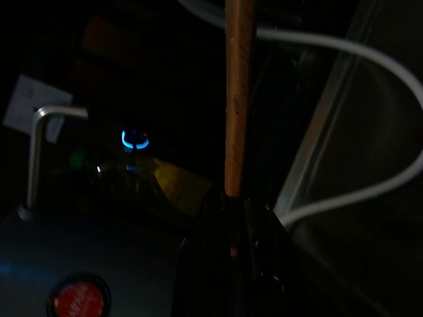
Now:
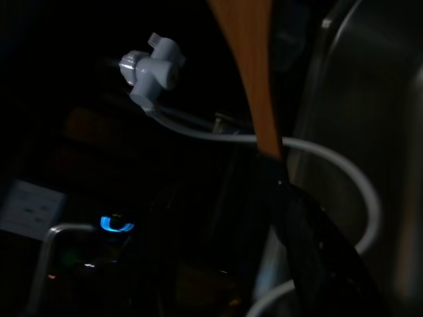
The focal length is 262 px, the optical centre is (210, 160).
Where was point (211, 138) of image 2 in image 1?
hidden
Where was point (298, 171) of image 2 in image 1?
[343, 81]
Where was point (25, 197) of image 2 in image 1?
[29, 94]
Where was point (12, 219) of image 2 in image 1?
[18, 117]
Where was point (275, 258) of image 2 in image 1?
[300, 178]
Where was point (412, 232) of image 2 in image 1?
out of view
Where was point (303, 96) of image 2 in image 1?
out of view
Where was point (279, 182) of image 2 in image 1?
on the gripper
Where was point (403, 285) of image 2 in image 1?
out of view
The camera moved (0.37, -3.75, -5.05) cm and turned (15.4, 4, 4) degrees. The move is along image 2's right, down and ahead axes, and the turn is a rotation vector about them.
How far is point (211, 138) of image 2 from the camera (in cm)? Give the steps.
Match in image 1: hidden, so can't triangulate
Estimated depth ~ 39.7 cm
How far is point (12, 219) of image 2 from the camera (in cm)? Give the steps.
Match in image 1: (18, 117)
Lens distortion: small
With the camera's turn undone = (18, 117) rotated by (-15.4, -4, -4) degrees = (-12, 202)
Parallax in x = -12 - 12 = -24 px
Pixels from centre = -12 - 210 = -222 px
Depth = (focal length * move right - pixels from centre * move ahead) / parallax = (262 * 0.37 - (-222) * (-5.05)) / (-24) = (96.94 - 1121.1) / (-24) = -1024.16 / (-24) = 42.7 cm
